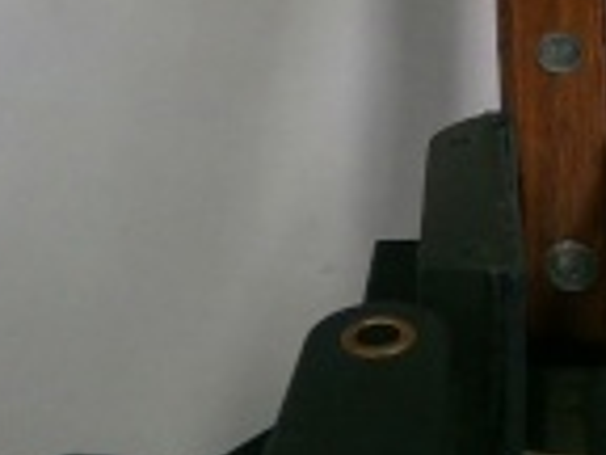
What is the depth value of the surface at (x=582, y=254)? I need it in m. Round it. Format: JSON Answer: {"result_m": 0.09}
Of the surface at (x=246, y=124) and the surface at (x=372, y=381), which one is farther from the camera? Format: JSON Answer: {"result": "surface at (x=246, y=124)"}
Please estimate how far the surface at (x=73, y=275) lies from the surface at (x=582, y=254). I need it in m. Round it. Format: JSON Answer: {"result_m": 0.09}
